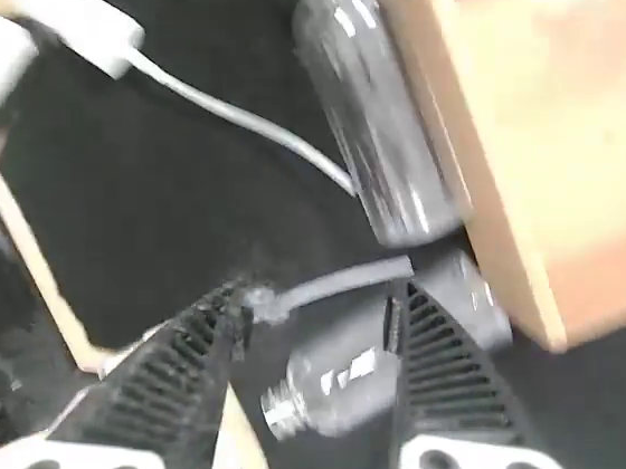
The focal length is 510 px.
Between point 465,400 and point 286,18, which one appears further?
point 286,18

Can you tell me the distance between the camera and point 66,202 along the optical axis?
0.729 ft

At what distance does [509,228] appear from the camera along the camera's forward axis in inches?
6.97

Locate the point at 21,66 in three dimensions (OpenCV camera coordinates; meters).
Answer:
(-0.121, -0.070, 0.205)

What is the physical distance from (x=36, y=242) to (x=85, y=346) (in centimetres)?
5.3

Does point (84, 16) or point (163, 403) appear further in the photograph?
point (84, 16)

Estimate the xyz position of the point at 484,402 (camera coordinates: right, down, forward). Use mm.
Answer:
(30, 30, 91)

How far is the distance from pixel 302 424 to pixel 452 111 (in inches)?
6.45

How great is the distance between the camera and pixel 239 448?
0.25 meters

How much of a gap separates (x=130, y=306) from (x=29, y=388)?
62mm

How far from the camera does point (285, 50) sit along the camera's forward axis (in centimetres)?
22.0

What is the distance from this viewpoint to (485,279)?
0.746 feet

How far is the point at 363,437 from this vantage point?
0.26m

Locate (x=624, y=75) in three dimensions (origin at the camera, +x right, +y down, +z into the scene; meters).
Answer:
(0.141, -0.073, 0.236)

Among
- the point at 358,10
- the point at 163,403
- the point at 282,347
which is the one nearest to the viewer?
the point at 163,403

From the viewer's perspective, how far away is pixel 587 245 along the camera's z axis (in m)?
0.25

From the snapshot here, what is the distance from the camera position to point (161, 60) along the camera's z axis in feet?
0.71

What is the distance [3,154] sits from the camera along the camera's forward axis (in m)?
0.22

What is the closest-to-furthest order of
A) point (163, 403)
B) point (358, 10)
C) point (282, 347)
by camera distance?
point (163, 403) < point (358, 10) < point (282, 347)

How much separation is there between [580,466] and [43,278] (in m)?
0.29

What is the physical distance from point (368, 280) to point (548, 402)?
11.8 centimetres

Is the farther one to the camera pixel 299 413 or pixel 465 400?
pixel 299 413

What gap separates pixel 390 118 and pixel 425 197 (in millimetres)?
33
